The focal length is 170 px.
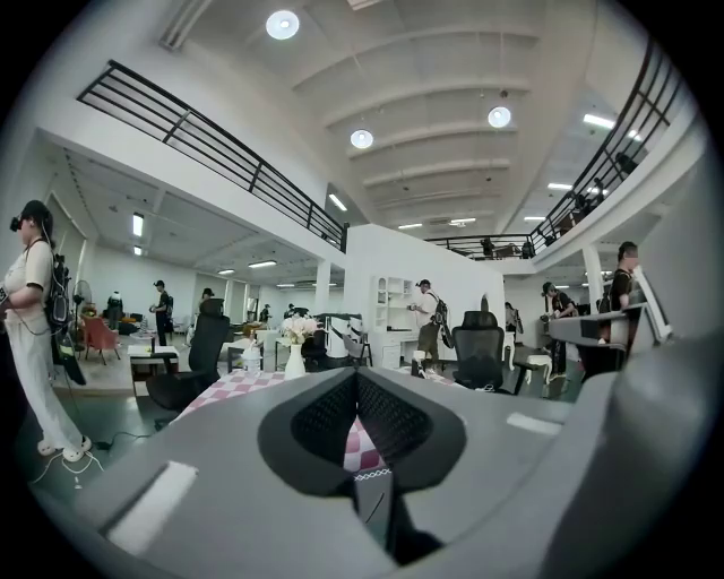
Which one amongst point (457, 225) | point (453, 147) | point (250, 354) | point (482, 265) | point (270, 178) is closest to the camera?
point (250, 354)

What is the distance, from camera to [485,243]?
458.3 cm

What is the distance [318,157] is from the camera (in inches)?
148.26

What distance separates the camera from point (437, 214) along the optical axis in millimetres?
5708

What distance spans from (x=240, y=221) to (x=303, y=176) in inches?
83.50

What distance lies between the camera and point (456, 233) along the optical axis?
5.542m

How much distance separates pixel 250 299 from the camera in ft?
18.414

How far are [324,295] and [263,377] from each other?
307.6cm

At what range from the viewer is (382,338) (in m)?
3.059

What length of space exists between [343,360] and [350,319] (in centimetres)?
86.9

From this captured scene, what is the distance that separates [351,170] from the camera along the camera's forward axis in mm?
5002

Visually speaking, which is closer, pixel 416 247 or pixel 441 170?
pixel 416 247

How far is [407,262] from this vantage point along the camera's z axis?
376.0cm

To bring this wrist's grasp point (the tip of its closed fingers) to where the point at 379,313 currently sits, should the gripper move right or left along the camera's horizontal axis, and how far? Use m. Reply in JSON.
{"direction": "right", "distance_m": 0.473}

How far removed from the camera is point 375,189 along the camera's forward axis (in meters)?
5.776

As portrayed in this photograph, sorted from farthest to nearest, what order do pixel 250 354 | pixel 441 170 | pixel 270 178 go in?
pixel 441 170, pixel 270 178, pixel 250 354

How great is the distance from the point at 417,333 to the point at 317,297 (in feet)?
7.830

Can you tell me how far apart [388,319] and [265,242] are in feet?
10.231

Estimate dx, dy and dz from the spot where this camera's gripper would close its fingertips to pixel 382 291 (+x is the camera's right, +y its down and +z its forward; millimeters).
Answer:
(542, 58, 3360)

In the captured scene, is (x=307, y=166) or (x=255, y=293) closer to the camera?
(x=307, y=166)

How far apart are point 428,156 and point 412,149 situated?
0.542m

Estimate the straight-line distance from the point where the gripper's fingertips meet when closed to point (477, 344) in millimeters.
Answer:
1670

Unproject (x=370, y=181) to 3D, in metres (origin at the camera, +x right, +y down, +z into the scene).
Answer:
(0.503, -3.658, 5.409)

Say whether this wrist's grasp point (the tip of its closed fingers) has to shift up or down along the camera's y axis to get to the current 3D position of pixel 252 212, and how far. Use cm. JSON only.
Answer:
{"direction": "up", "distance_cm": 118.0}

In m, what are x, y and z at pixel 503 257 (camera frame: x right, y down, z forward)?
(4.715, -0.912, 4.399)

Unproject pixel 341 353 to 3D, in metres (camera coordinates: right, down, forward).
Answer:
(-0.267, 1.202, 2.892)

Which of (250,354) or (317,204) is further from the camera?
(317,204)
